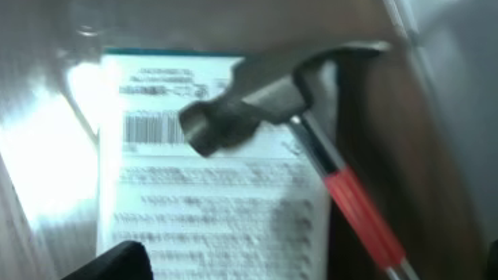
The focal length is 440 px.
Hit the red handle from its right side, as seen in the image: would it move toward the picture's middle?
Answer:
yes
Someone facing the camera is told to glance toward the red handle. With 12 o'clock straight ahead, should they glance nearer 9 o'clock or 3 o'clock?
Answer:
9 o'clock
